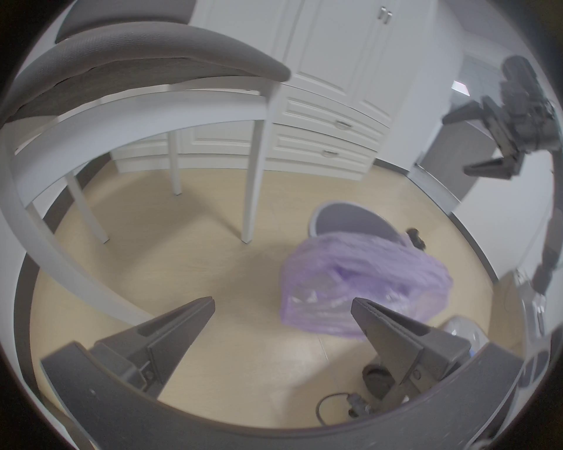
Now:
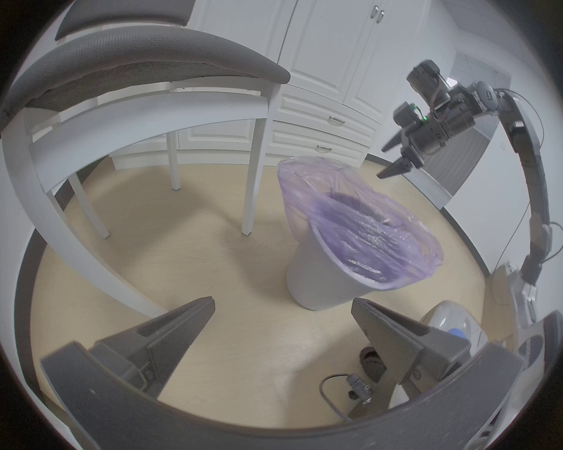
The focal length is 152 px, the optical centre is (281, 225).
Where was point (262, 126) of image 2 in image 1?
[261, 127]
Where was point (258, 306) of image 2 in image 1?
[256, 319]
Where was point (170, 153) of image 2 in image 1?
[171, 157]
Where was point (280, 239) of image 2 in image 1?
[282, 248]
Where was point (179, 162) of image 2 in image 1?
[181, 166]
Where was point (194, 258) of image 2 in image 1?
[192, 266]
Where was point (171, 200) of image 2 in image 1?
[172, 205]
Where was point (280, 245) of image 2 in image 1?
[281, 254]
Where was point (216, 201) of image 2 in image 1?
[217, 207]
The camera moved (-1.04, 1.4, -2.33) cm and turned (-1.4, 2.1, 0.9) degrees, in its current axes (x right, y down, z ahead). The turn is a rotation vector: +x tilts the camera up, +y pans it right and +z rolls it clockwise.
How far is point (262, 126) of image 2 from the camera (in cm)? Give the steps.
In image 1: (261, 127)
Lens distortion: too large to triangulate
Estimated depth ≈ 25.6 cm
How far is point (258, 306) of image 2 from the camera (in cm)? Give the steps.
In image 1: (256, 319)
Lens distortion: too large to triangulate
Estimated depth ≈ 34.9 cm
